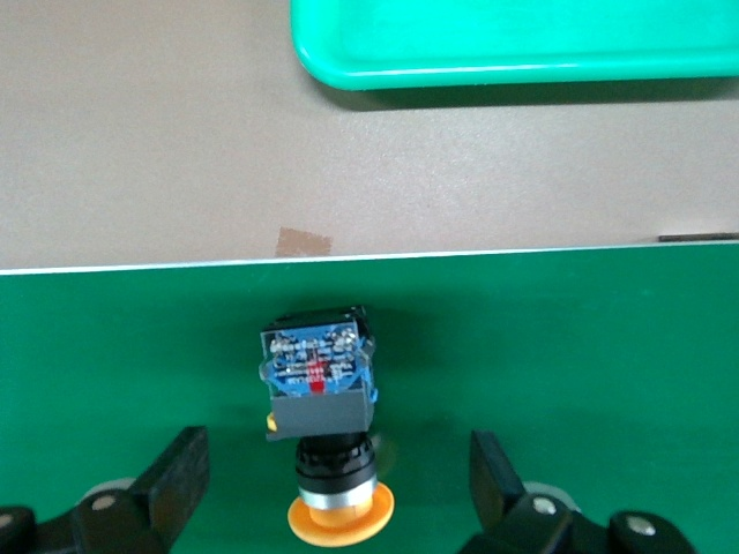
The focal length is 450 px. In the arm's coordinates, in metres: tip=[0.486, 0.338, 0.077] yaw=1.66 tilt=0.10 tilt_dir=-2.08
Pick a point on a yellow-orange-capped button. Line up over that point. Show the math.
Yellow-orange-capped button: pixel (320, 388)
Spot straight below the gripper: (343, 441)
Gap right in the image ≈ -0.005 m
Gap up in the image ≈ 0.025 m
Image right, in the arm's axes = (cos(yaw), sin(yaw)) = (cos(1.66), sin(1.66)) = (-0.089, 0.996)
Image up, in the arm's axes = (-sin(yaw), cos(yaw)) = (-0.996, -0.089)
Move = gap right × image right + gap up × image up = -0.005 × (-0.089, 0.996) + 0.025 × (-0.996, -0.089) = (-0.024, -0.007) m
Goal = tip + move = (0.486, 0.338) + (-0.024, -0.007) = (0.462, 0.331) m
Length of the move = √((-0.024)² + (-0.007)²) = 0.025 m
Lined up before moving (within 0.02 m)? 0.025 ≥ 0.02, so no
